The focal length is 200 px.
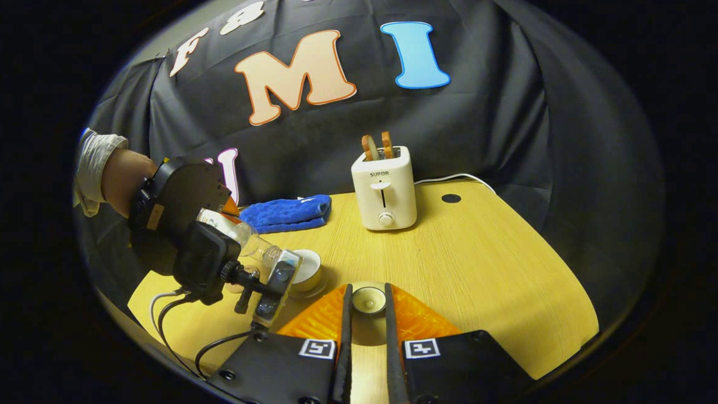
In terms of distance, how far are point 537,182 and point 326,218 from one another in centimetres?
71.4

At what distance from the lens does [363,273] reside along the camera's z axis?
0.322 meters

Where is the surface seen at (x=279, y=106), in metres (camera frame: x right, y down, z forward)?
(-0.273, -0.363, 0.561)

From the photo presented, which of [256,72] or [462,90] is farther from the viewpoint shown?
[256,72]

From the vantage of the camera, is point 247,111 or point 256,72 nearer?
point 256,72

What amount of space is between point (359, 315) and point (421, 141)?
1.821 ft

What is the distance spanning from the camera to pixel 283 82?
1.671ft

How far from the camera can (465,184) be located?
0.564 metres

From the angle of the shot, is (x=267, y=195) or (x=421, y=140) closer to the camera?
(x=421, y=140)

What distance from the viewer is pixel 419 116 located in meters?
0.517

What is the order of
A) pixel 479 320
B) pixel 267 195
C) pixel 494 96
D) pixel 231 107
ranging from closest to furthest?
pixel 479 320, pixel 494 96, pixel 231 107, pixel 267 195

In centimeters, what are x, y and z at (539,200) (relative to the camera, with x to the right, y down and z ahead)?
(63.9, -0.9, 48.9)

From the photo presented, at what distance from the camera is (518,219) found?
0.332m

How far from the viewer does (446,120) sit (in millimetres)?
493

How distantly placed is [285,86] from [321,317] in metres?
0.694

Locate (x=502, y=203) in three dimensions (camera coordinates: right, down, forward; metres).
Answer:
(0.364, 0.003, 0.410)

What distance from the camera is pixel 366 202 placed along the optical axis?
0.408m

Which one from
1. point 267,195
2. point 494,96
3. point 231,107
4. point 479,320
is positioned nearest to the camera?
point 479,320

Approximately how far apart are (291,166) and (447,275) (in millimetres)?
635

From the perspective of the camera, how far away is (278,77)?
498 millimetres

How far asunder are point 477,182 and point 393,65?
0.494 m

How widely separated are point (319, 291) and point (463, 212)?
36.7 cm

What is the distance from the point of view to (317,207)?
1.710 feet
